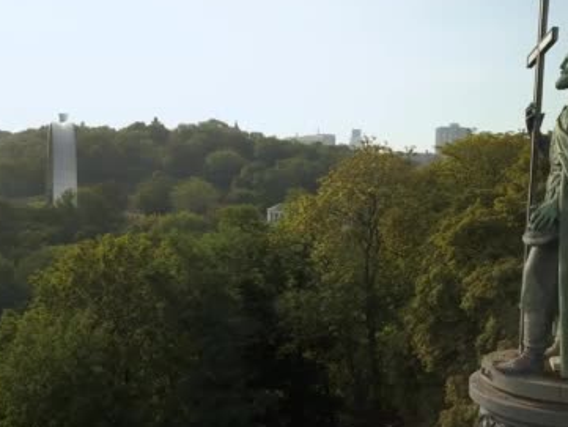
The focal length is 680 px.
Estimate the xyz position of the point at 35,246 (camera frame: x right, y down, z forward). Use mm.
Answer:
(-15220, 2031, 43791)

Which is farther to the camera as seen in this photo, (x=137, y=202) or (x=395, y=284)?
(x=137, y=202)

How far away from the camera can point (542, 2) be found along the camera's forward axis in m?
6.77

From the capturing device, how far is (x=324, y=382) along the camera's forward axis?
23.0 metres

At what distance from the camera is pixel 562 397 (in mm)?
5871

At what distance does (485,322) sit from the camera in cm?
1435

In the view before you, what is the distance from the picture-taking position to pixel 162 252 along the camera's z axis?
2058 centimetres

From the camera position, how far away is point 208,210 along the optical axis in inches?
2538

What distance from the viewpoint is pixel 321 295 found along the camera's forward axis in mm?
20386

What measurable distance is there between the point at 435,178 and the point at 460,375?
7407 millimetres

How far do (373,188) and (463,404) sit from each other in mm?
7659

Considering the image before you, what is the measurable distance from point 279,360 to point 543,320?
16248mm

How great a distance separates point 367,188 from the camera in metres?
20.0

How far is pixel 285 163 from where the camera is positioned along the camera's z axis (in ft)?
246

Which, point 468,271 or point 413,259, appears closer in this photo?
point 468,271

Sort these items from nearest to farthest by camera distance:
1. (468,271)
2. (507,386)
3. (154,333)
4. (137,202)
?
(507,386) → (468,271) → (154,333) → (137,202)

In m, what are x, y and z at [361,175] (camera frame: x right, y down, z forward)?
(2.30, -1.12, 20.10)

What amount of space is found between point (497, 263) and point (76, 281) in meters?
11.0

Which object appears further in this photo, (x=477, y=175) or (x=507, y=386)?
(x=477, y=175)

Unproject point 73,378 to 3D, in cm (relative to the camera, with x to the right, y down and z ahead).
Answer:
(-480, 379, 1624)

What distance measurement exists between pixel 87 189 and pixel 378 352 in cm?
3939

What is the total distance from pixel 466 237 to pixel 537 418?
982 centimetres

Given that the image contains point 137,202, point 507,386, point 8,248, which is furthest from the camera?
point 137,202
